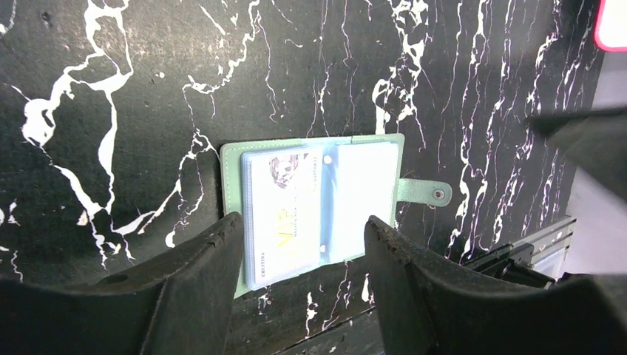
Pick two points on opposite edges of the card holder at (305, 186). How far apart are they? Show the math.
Real span ≈ 10.0 cm
Edges: (330, 137), (345, 260)
Apparent span = √((345 − 330)² + (260 − 137)²) = 124 px
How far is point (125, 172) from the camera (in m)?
0.166
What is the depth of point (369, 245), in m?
0.134
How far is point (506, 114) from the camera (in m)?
0.383
